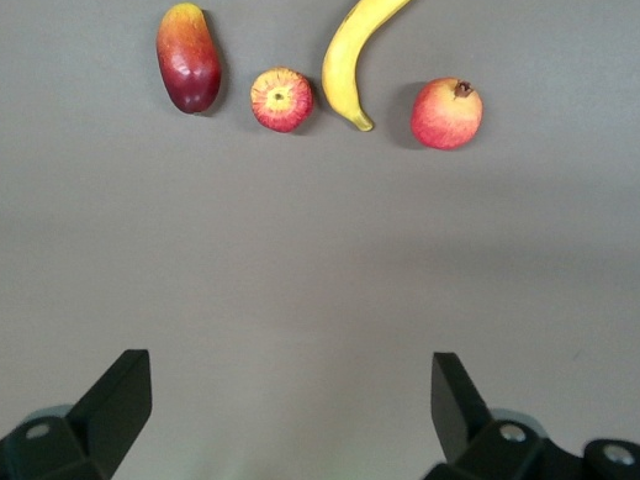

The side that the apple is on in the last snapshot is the right.
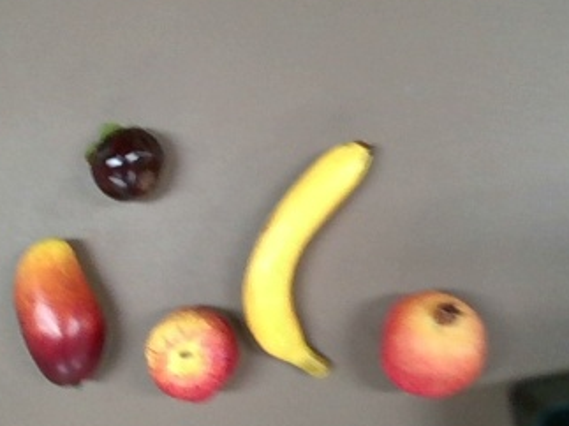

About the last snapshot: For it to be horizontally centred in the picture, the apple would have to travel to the right.
